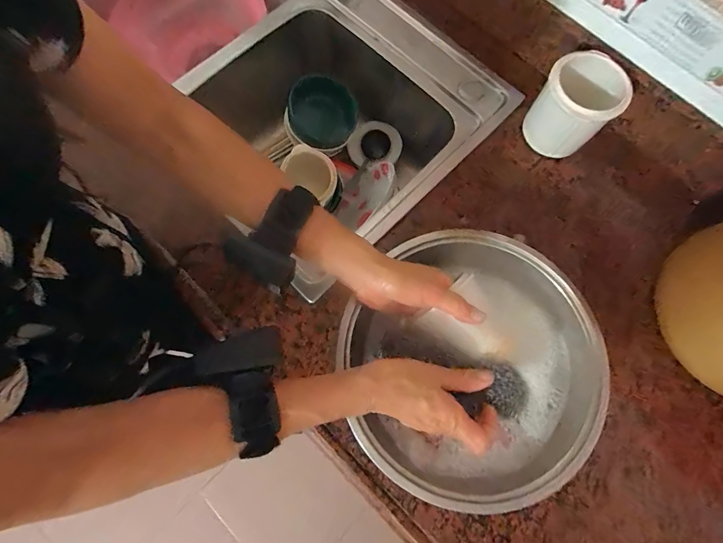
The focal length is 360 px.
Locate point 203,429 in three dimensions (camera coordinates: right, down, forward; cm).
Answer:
(-12.1, 12.1, 27.7)

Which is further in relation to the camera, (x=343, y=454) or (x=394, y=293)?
(x=343, y=454)

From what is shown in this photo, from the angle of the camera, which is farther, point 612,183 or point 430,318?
point 612,183

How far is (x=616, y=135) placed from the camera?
509 mm

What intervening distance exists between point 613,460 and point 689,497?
8.6cm

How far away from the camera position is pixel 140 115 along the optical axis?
294mm

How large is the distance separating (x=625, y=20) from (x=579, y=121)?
0.435 ft

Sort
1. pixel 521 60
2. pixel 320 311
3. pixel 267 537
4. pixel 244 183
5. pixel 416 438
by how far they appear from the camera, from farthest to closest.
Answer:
pixel 267 537
pixel 521 60
pixel 320 311
pixel 416 438
pixel 244 183

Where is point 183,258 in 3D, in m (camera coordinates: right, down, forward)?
(-0.221, -0.016, 0.448)

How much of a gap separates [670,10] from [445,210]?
1.022ft

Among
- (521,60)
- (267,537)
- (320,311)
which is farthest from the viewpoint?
(267,537)

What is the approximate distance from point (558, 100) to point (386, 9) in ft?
1.04

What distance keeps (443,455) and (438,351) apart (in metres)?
0.12

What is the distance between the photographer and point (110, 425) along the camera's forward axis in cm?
26.0

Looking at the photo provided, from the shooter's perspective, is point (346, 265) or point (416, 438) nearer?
point (346, 265)

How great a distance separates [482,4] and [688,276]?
45.4 centimetres

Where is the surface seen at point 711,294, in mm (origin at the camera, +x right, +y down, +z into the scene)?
(398, 26, 412)

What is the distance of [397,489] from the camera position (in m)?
0.41

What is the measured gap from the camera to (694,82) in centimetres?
41.7

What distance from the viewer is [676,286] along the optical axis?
43.8 centimetres

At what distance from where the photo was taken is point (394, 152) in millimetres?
689

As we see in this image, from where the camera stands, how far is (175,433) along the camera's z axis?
27.0 cm

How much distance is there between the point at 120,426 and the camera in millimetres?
262
